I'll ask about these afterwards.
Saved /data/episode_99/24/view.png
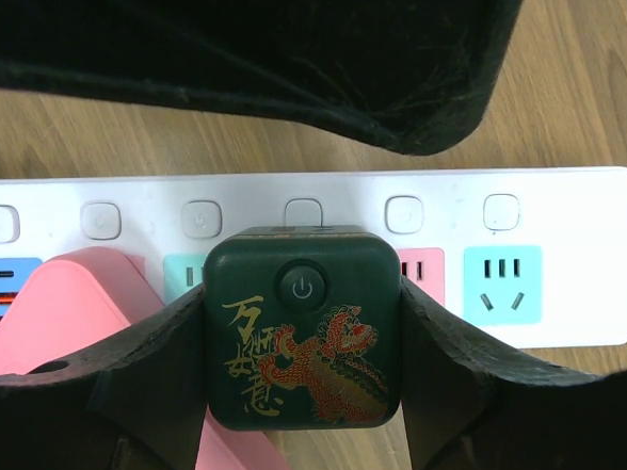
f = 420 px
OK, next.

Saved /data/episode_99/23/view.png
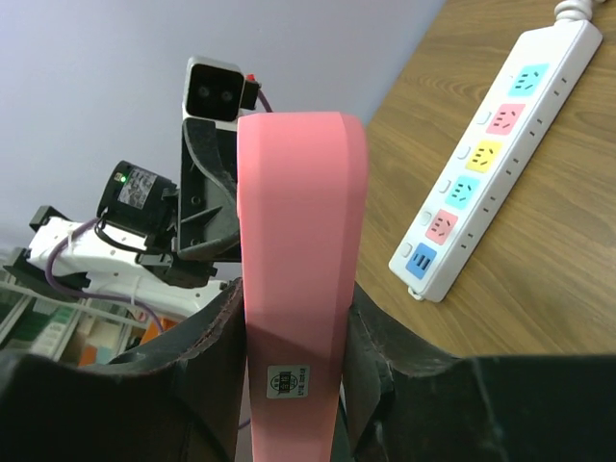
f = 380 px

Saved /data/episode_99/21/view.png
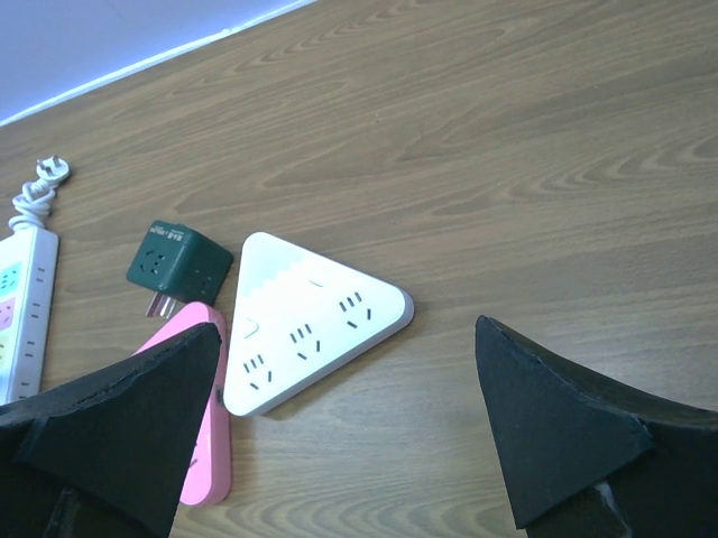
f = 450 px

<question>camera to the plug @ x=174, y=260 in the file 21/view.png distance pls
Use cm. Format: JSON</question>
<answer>{"value_cm": 35}</answer>
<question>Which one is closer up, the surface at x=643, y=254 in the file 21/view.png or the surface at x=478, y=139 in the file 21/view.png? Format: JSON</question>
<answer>{"value": "surface at x=643, y=254 in the file 21/view.png"}</answer>
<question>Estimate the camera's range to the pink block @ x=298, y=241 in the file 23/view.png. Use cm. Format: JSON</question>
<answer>{"value_cm": 10}</answer>
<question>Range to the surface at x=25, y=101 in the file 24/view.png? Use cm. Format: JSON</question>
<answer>{"value_cm": 20}</answer>
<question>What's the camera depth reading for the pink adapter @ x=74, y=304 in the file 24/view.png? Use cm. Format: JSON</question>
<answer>{"value_cm": 15}</answer>
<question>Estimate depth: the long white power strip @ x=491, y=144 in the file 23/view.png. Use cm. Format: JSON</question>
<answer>{"value_cm": 38}</answer>
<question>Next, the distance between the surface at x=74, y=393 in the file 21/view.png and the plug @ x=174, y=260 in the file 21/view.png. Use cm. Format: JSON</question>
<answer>{"value_cm": 28}</answer>
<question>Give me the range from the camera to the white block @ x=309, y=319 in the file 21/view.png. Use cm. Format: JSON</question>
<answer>{"value_cm": 31}</answer>
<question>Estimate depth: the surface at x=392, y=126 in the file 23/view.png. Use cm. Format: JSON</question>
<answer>{"value_cm": 64}</answer>
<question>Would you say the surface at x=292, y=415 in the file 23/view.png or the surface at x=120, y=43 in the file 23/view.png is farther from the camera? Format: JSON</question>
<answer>{"value": "surface at x=120, y=43 in the file 23/view.png"}</answer>
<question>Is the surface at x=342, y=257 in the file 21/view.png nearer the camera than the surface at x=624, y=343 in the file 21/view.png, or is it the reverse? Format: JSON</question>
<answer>{"value": "surface at x=624, y=343 in the file 21/view.png"}</answer>
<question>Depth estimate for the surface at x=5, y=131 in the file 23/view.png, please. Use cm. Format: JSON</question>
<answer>{"value_cm": 67}</answer>
